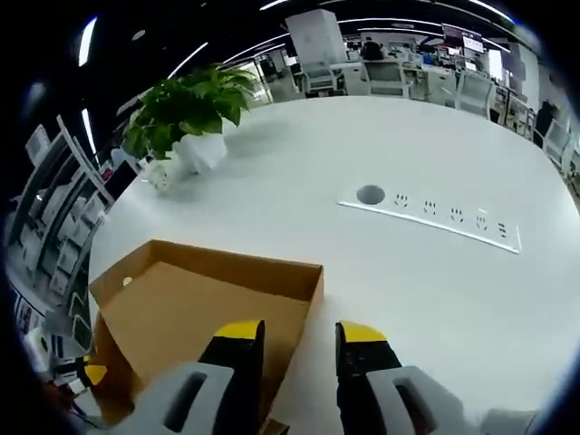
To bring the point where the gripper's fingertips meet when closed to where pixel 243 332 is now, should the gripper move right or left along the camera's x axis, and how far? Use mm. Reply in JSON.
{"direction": "left", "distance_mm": 41}

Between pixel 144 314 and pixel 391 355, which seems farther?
pixel 144 314

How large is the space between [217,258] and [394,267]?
0.19 metres

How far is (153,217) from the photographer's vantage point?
0.42 metres

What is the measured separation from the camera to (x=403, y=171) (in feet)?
0.88

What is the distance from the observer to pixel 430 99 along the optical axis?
60.09 inches

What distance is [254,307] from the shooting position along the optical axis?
0.18 metres

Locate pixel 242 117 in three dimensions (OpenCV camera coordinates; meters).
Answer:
(-0.293, -0.593, 0.816)

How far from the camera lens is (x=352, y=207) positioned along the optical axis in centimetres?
25.0

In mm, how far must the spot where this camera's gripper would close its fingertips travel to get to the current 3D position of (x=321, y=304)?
54

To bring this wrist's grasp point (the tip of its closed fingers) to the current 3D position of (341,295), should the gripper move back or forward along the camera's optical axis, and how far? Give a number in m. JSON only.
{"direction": "forward", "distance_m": 0.056}

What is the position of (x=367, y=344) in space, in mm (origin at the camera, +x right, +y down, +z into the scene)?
(32, 53, 76)

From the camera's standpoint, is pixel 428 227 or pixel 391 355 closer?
pixel 391 355

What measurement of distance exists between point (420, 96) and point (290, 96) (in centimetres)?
299.5

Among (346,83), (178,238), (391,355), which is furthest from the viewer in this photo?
(346,83)

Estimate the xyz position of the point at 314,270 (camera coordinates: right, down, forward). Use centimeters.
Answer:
(1.3, 3.1, 15.9)

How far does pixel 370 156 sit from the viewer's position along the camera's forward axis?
314mm

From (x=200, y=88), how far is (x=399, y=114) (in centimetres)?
51.5

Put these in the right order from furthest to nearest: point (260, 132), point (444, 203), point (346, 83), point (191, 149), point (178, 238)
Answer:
point (346, 83)
point (260, 132)
point (191, 149)
point (178, 238)
point (444, 203)

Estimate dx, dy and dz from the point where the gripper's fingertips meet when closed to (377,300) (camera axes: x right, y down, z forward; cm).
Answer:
(6.5, 1.0, 4.2)

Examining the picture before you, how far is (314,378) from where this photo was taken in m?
0.14

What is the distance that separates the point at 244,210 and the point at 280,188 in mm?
71

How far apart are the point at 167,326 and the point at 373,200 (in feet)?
1.00

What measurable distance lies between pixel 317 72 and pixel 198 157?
9.478 feet

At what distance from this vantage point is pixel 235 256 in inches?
7.31

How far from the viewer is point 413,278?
0.17m

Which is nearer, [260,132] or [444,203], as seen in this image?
[444,203]
